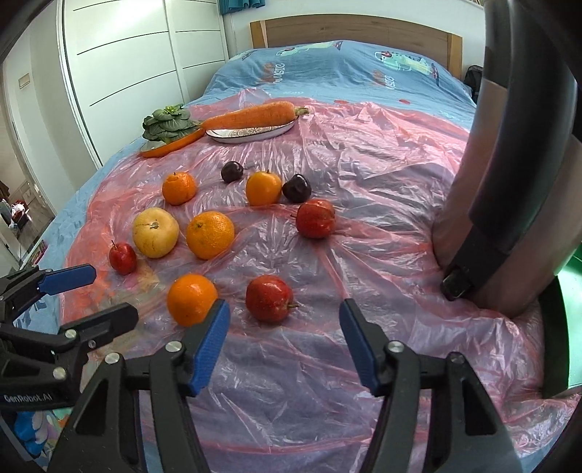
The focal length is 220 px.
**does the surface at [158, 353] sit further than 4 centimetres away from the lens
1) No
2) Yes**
2)

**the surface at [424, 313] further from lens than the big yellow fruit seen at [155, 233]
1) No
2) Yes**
1)

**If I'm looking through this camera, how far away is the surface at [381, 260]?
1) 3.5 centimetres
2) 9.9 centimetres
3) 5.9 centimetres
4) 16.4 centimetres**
4)

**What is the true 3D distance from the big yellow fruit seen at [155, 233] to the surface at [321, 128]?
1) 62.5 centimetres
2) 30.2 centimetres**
2)

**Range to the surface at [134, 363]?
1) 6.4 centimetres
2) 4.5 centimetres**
1)

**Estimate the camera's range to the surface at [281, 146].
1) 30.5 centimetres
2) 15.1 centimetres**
1)

